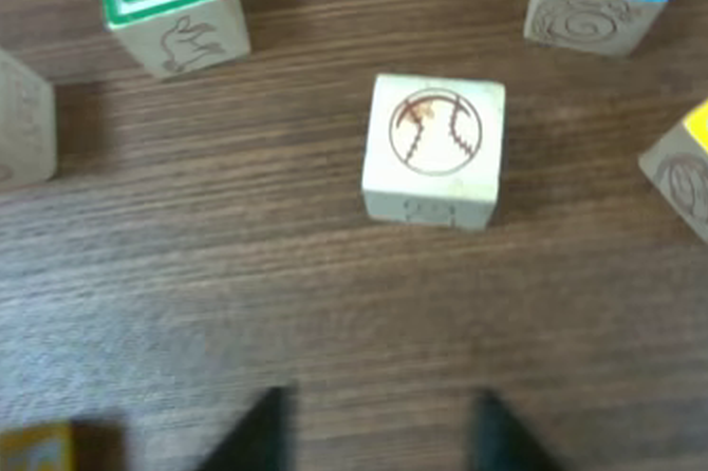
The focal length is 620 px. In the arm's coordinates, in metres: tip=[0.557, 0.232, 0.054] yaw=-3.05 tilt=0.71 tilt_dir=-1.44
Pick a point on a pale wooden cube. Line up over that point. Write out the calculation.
Pale wooden cube: pixel (431, 169)
Going straight down, the gripper lands at: (390, 399)
Gap right in the picture ≈ 0.011 m
Gap up in the picture ≈ 0.050 m
Picture right, in the arm's axes = (cos(yaw), sin(yaw)) = (cos(-3.05), sin(-3.05)) = (-0.996, -0.091)
Picture up, in the arm's axes = (-sin(yaw), cos(yaw)) = (0.091, -0.996)
Move = gap right × picture right + gap up × picture up = 0.011 × (-0.996, -0.091) + 0.050 × (0.091, -0.996) = (-0.006, -0.051) m
Goal = tip + move = (0.557, 0.232) + (-0.006, -0.051) = (0.551, 0.181) m
Length of the move = √((-0.006)² + (-0.051)²) = 0.051 m
Already lined up (within 0.02 m)? 0.051 ≥ 0.02, so no
